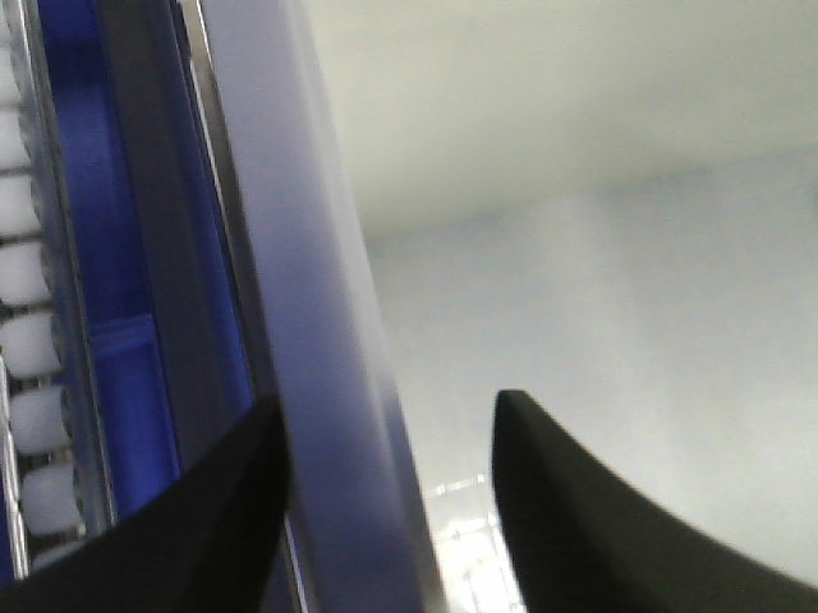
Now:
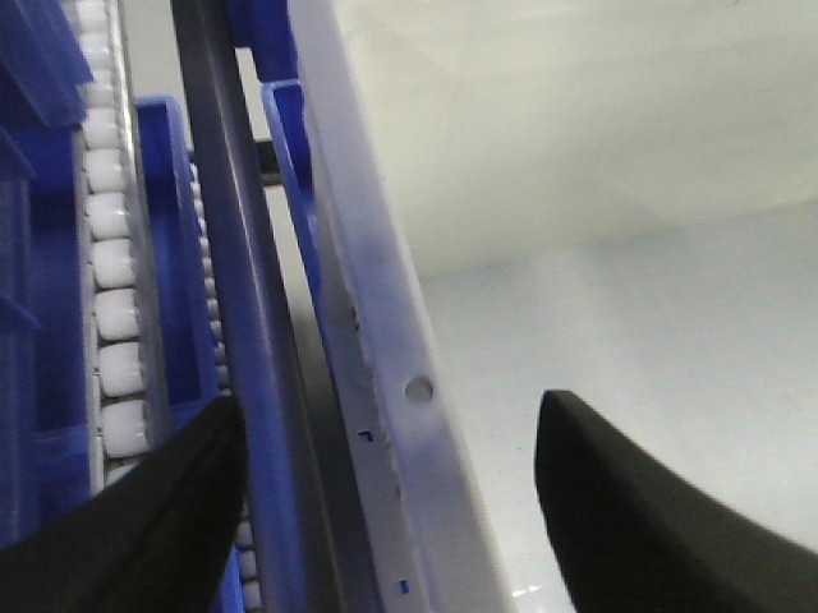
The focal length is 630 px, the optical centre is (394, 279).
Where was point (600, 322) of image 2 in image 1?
[605, 286]
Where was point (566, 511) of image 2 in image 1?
on the gripper
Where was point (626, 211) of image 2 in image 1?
[652, 155]
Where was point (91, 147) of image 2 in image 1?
out of view
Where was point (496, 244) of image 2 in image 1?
[489, 196]
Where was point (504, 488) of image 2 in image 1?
[486, 488]
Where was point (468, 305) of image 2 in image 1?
[451, 267]
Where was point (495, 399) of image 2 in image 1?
[480, 384]
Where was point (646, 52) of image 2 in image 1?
out of view
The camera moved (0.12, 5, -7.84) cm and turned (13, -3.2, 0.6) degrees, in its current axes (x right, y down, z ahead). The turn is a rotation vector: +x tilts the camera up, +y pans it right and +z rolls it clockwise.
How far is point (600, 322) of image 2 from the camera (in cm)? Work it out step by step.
Same point in image 1: (605, 286)
Lens distortion: small
Without the rotation = (605, 286) rotated by (-13, 3.2, -0.6) degrees = (653, 431)
Parallax in y = 431 - 322 = 109 px
Pixels from centre = 431 - 279 = 152 px
Depth = (focal length × move down - pixels from centre × move ahead) / parallax = (630 × 5 - 152 × (-7.84)) / 109 = (3150 - (-1191.68)) / 109 = 4341.68 / 109 = 39.8 cm
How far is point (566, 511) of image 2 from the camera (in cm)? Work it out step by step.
Same point in image 1: it moves with the camera, so can't triangulate
Depth ≈ 10.5 cm
